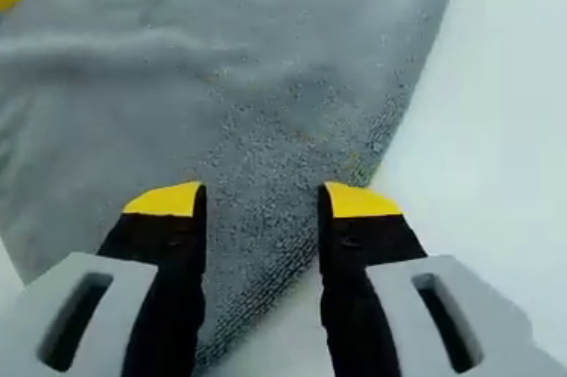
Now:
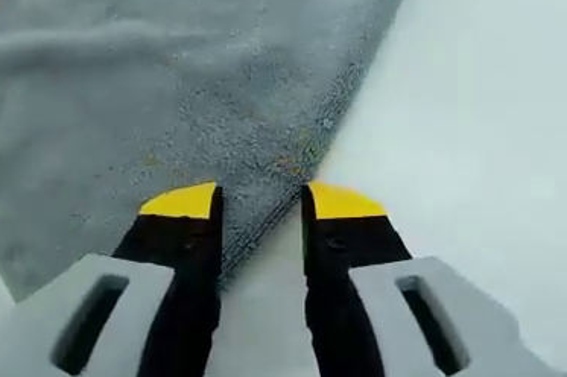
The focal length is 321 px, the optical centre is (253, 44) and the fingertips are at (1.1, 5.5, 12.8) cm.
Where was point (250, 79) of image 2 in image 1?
[296, 98]
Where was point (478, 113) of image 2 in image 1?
[516, 134]
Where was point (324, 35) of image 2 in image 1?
[370, 53]
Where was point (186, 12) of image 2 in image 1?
[224, 23]
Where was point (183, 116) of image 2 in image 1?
[226, 134]
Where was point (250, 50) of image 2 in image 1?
[295, 68]
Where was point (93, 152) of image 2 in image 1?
[127, 168]
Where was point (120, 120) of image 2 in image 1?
[159, 138]
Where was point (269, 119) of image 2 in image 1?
[318, 141]
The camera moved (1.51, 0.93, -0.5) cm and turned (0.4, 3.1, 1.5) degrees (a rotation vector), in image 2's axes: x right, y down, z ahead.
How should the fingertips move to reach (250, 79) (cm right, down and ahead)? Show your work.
In image 1: (296, 98)
Lens distortion: small
Without the rotation = (296, 98) rotated by (-0.4, -3.1, -1.5) degrees = (280, 99)
Parallax in x = 280 − 250 = 30 px
Pixels from centre = 280 − 253 = 27 px
Depth = (focal length × move right − pixels from centre × move ahead) / parallax = (321 × 1.51 − 27 × (-0.5)) / 30 = (484.71 − (-13.5)) / 30 = 498.21 / 30 = 16.6 cm
Right of the camera = (x − centre x) × depth / focal length = (250 − 253) × 16.6 / 321 = -0.2 cm
Down from the camera = (y − centre y) × depth / focal length = (79 − 44) × 16.6 / 321 = 1.8 cm
Offset = (right, down, depth) − fingertips = (-0.2, 1.8, 16.6) − (1.1, 5.5, 12.8) = (-1.3, -3.7, 3.8) cm
Would closing now pinch that exact spot? no
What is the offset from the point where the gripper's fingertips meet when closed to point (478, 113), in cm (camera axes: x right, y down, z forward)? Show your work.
In image 1: (516, 134)
Lens distortion: too large to triangulate
Depth by eye ≈ 13.4 cm
Right of the camera ≈ 11.7 cm
Down from the camera ≈ 3.6 cm
Offset = (right, down, depth) − fingertips = (11.7, 3.6, 13.4) − (1.1, 5.5, 12.8) = (10.6, -1.9, 0.6) cm
Would closing now pinch that exact spot? no
